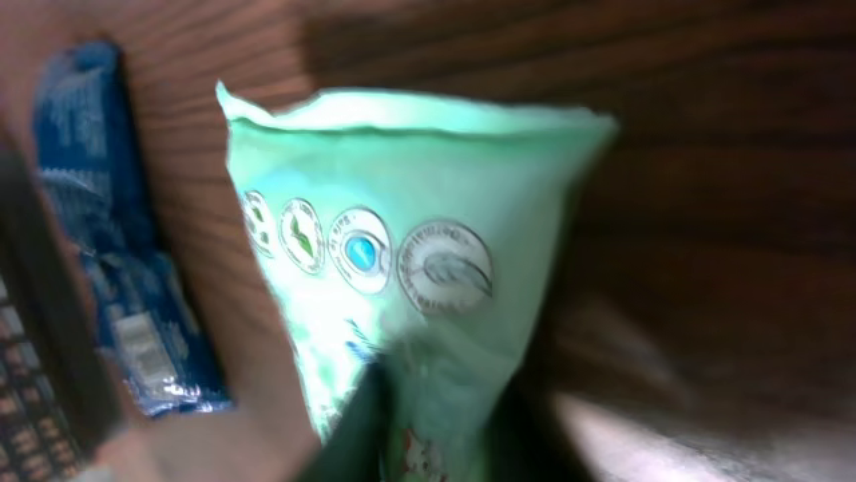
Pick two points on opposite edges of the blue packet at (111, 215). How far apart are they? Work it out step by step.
Actual size ≈ 17.4 cm
Edges: (60, 53), (173, 410)
Size in pixels = √((173 − 60)² + (410 − 53)²) = 374 px
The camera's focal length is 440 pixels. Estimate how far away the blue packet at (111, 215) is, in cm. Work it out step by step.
Depth = focal length × actual size ÷ size in pixels = 440 × 17.4 ÷ 374 = 20.5 cm
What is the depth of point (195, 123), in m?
0.156
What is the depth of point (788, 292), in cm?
6.2
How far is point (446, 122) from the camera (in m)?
0.086
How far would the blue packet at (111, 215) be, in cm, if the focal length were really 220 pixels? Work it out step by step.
Depth = focal length × actual size ÷ size in pixels = 220 × 17.4 ÷ 374 = 10.2 cm
